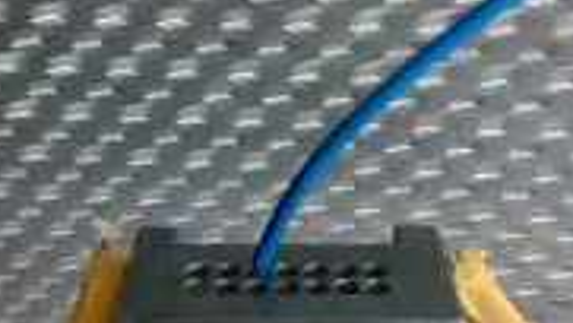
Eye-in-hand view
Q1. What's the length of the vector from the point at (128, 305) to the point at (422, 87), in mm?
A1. 204mm

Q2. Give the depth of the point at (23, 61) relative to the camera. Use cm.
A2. 31.4cm

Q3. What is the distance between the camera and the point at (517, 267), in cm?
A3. 35.8cm

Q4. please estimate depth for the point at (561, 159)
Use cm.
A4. 31.9cm

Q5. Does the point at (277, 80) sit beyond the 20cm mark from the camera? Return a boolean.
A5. true

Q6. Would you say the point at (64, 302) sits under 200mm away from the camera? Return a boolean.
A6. false

